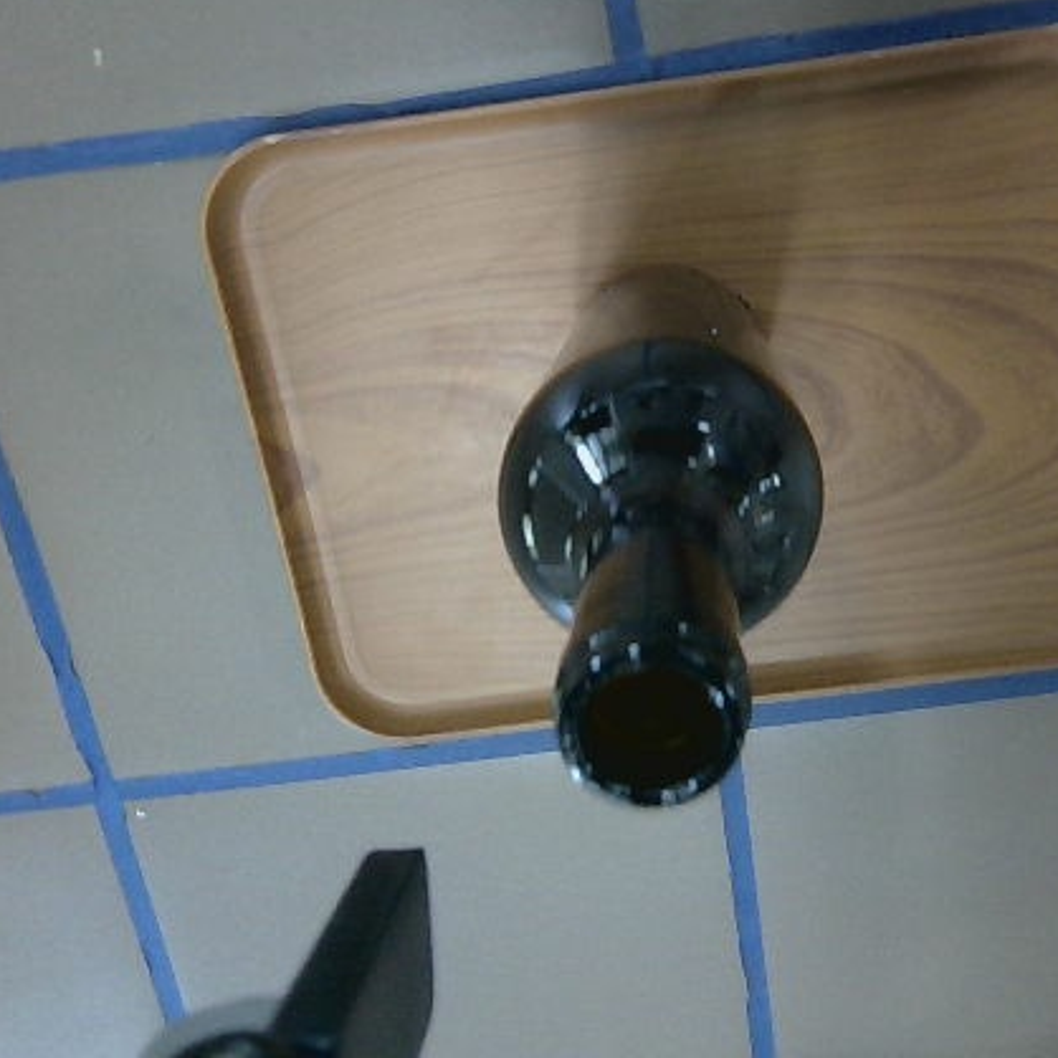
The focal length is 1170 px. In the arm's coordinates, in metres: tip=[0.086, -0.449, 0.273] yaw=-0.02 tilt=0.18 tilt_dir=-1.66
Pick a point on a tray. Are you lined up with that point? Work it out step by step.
Tray: at (930, 211)
Spot straight below the gripper: (751, 601)
Offset right in the picture ~ 0.070 m
Offset up in the picture ~ 0.065 m
Picture right, in the arm's axes = (cos(yaw), sin(yaw)) = (cos(-0.02), sin(-0.02)) = (1.000, -0.020)
Picture up, in the arm's axes = (-sin(yaw), cos(yaw)) = (0.020, 1.000)
Move = offset right * picture right + offset up * picture up = 0.070 * (1.000, -0.020) + 0.065 * (0.020, 1.000) = (0.071, 0.064) m
New position = tip + move = (0.086, -0.449) + (0.071, 0.064) = (0.157, -0.385) m
Distance to move = sqrt(0.071**2 + 0.064**2) = 0.096 m
Lined up (within 0.02 m)? 0.096 >= 0.02, so no
